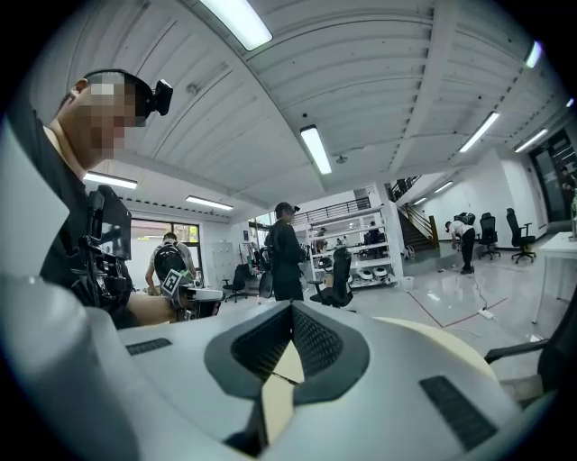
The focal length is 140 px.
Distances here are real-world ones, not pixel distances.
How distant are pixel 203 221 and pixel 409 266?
6605mm

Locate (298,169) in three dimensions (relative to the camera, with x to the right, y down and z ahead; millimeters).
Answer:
(172, -1334, 2709)

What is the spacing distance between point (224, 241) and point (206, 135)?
156.73 inches

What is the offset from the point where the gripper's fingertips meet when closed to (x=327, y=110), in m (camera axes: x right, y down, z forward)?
(0.481, -1.627, 1.258)

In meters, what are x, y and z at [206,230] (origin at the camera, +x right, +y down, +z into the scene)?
(-2.882, -0.104, 4.215)

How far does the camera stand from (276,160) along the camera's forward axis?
91.04 inches

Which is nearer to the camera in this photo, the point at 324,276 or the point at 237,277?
the point at 324,276

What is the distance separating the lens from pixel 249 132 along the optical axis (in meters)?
1.583

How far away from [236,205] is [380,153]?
157.36 inches

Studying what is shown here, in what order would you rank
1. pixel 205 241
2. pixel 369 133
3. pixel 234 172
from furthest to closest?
pixel 205 241
pixel 234 172
pixel 369 133

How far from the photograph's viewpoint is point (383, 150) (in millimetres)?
2206

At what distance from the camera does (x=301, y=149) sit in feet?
6.107

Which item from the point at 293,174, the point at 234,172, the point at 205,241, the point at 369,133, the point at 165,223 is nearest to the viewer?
the point at 369,133

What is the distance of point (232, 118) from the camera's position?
129.4cm

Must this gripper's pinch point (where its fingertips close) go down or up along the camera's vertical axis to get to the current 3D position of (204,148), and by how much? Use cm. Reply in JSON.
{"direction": "up", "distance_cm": 131.9}

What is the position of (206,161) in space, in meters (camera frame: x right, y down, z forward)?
(-1.425, -1.206, 1.929)

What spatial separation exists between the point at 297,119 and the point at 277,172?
50.61 inches

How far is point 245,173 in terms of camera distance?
8.292ft

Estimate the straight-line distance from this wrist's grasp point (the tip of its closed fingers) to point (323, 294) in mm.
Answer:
2010

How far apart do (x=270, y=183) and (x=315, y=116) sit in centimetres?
185.5

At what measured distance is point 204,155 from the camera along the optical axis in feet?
5.813

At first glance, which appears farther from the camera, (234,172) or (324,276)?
(324,276)

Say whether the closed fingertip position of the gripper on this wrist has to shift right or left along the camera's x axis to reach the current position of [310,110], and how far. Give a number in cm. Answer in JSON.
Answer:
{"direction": "right", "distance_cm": 25.6}

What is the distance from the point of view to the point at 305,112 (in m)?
1.383

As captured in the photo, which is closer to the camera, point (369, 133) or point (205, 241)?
point (369, 133)

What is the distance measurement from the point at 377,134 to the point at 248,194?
314.2cm

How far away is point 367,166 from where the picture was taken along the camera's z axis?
278.8 cm
